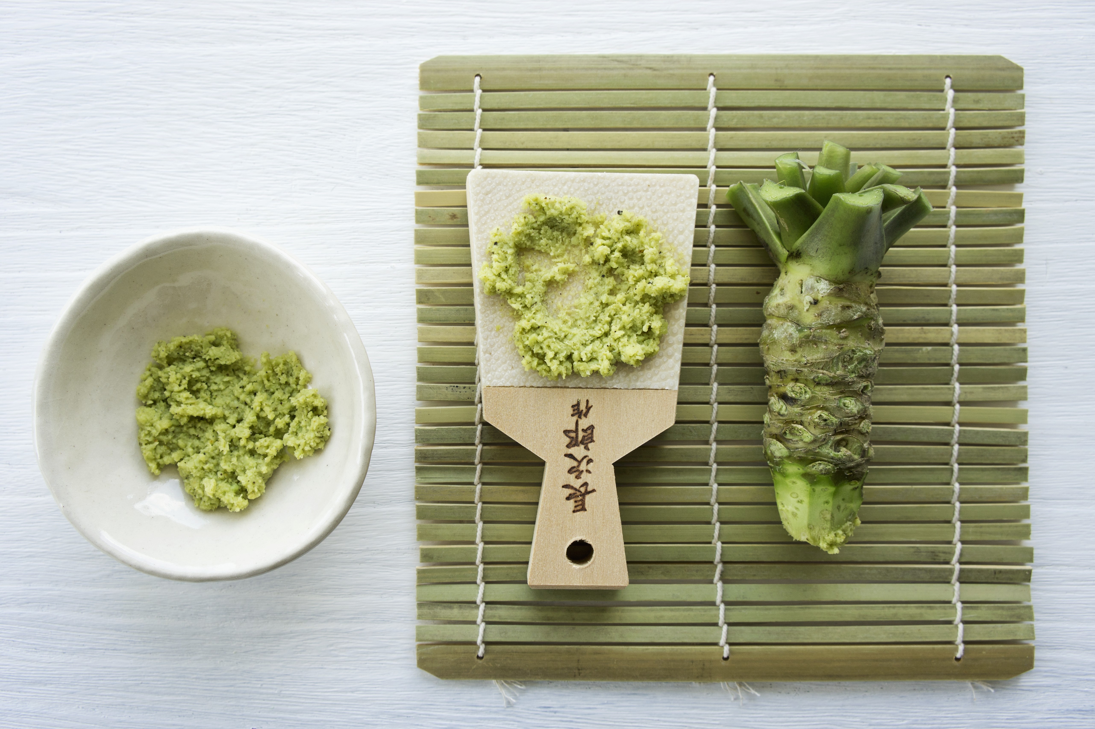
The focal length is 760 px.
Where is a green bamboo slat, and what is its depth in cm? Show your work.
Pixel: (727, 670)
Endpoints: (421, 661), (1029, 661)
Size in pixels = 1029 - 421 = 608 px
True size ≈ 23.7 cm
Distance from the camera = focal length × true size / size in pixels = 760 × 23.7 / 608 = 29.6 cm
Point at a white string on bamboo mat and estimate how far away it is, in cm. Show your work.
Pixel: (712, 363)
Endpoints: (707, 78), (725, 657)
Size in pixels = √((725 - 707)² + (657 - 78)²) = 579 px
True size ≈ 22.8 cm
Distance from the camera = focal length × true size / size in pixels = 760 × 22.8 / 579 = 29.9 cm
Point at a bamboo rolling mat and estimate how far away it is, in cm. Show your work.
Pixel: (722, 472)
Endpoints: (744, 56), (744, 679)
Size in pixels = 679 - 56 = 623 px
True size ≈ 24.5 cm
Distance from the camera = focal length × true size / size in pixels = 760 × 24.5 / 623 = 29.9 cm
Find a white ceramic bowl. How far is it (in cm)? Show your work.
Pixel: (110, 403)
Endpoints: (178, 578), (215, 229)
Size in pixels = √((215 - 178)² + (578 - 229)²) = 351 px
True size ≈ 12.7 cm
Distance from the camera = focal length × true size / size in pixels = 760 × 12.7 / 351 = 27.5 cm
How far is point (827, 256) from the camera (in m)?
0.27
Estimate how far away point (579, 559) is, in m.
0.29
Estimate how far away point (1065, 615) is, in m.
0.30
